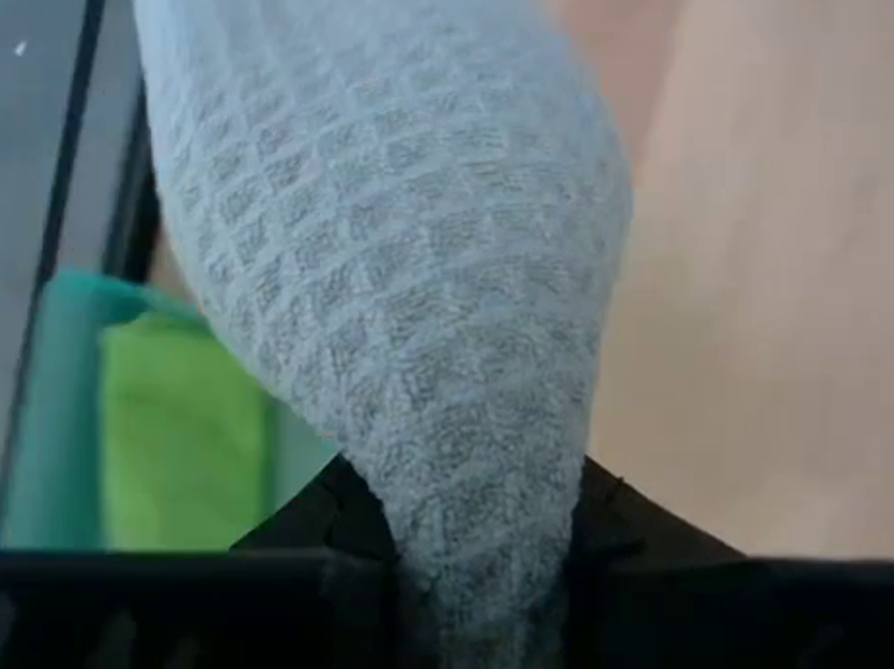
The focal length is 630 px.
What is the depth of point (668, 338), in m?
0.24
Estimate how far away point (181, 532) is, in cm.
28.6
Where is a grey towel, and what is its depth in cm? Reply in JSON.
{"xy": [394, 177], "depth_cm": 8.2}
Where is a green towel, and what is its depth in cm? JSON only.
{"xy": [183, 433], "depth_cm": 29.4}
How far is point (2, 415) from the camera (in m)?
1.73
